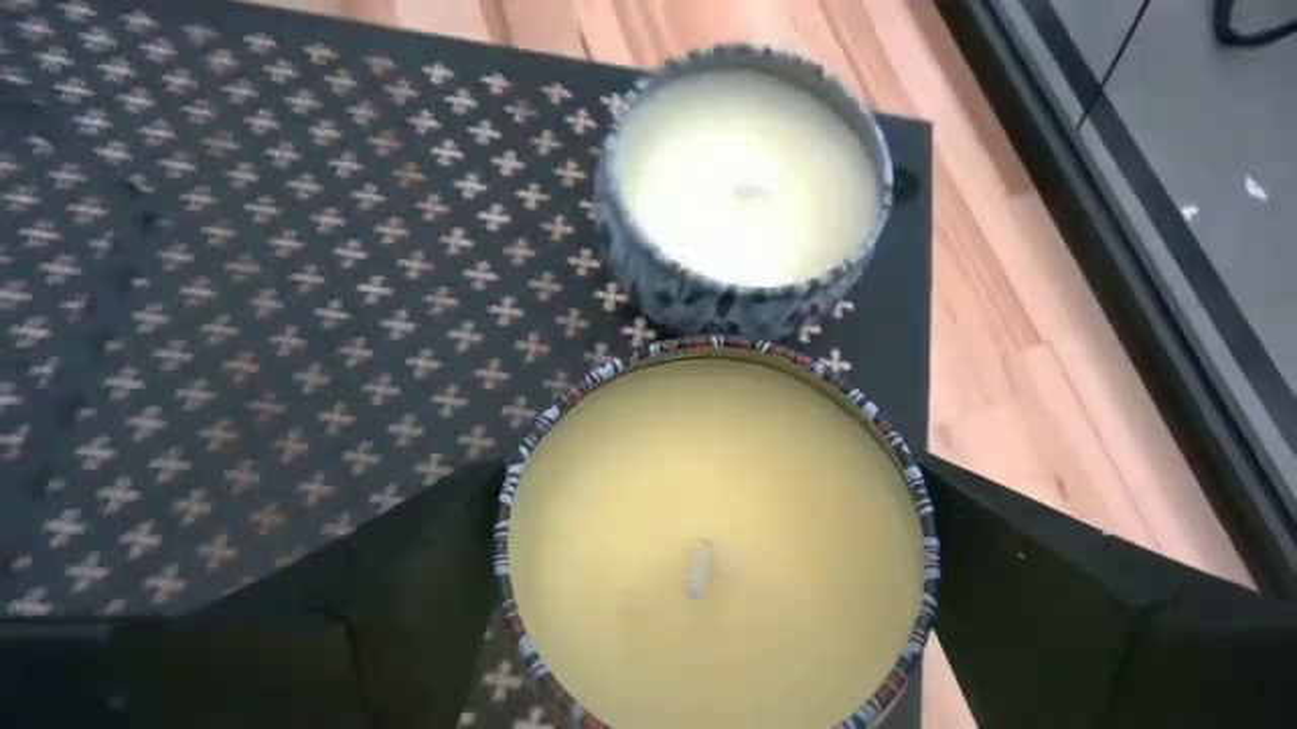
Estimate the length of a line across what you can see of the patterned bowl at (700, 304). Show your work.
Physical span ≈ 6.0 cm
Edge pixels: (594, 182), (890, 199)
Apparent span = sqrt((890 - 594)^2 + (199 - 182)^2) = 296 px
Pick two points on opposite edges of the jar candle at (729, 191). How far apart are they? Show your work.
Physical span ≈ 5.9 cm
Edge pixels: (596, 191), (890, 191)
Apparent span = 890 - 596 = 294 px
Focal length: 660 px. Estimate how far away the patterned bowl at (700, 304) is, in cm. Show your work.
Distance = focal length * physical span / apparent span = 660 * 6.0 / 296 = 13.4 cm
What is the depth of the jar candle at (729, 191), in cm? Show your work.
Distance = focal length * physical span / apparent span = 660 * 5.9 / 294 = 13.2 cm
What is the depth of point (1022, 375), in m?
0.310
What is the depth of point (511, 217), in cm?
16.5
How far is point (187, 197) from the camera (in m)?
0.161
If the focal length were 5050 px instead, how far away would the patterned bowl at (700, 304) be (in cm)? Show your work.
Distance = focal length * physical span / apparent span = 5050 * 6.0 / 296 = 102.4 cm
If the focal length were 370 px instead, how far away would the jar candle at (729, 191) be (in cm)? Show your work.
Distance = focal length * physical span / apparent span = 370 * 5.9 / 294 = 7.4 cm
